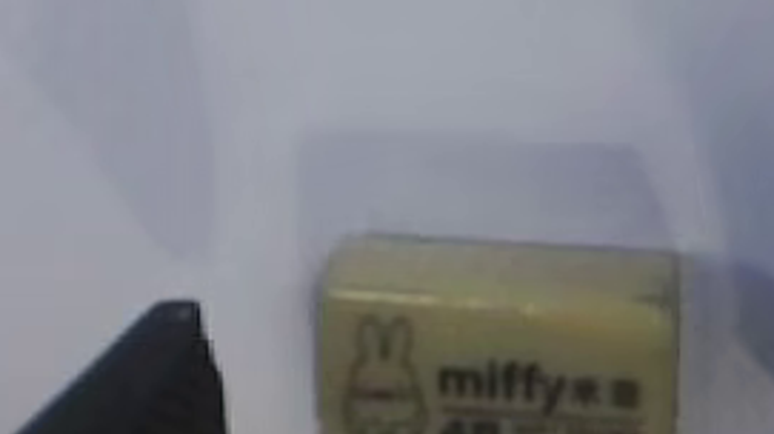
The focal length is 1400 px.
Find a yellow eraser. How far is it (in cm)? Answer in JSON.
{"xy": [498, 372], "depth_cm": 12.3}
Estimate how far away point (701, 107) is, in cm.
12.5
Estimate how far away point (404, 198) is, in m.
0.133
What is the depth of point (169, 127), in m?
0.135
